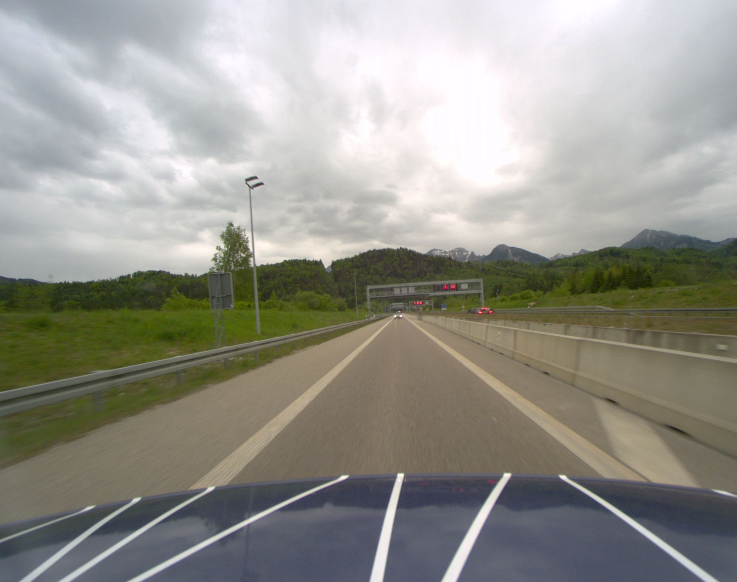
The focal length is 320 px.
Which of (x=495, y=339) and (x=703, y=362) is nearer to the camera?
(x=703, y=362)

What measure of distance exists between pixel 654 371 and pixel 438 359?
721cm

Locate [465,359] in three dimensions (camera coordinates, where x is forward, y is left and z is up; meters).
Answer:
(10.22, -3.32, -2.31)

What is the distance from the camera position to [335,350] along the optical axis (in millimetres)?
14586

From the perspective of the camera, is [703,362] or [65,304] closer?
[703,362]

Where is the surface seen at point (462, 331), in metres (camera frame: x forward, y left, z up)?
(18.14, -5.68, -2.40)

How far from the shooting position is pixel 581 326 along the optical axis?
1112cm

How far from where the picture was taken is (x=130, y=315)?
1748 centimetres

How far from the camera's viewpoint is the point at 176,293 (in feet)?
82.7

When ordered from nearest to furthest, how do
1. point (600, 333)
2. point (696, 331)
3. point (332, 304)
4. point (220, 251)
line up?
point (696, 331) < point (600, 333) < point (220, 251) < point (332, 304)

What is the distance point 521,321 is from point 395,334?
373 inches

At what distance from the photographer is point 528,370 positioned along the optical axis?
7723 mm

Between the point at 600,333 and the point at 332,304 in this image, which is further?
the point at 332,304

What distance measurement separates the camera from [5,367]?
29.7ft

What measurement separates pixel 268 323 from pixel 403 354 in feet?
56.5

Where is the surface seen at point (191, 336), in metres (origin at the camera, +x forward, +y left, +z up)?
(16.45, 8.59, -2.34)

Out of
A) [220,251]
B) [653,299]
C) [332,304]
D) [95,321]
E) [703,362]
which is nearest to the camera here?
[703,362]

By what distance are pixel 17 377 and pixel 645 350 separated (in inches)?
622

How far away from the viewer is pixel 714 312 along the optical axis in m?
17.4

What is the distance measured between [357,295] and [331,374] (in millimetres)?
62129

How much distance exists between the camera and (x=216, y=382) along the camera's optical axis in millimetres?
8461

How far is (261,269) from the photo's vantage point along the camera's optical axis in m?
40.6

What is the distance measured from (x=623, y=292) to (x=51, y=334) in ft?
167
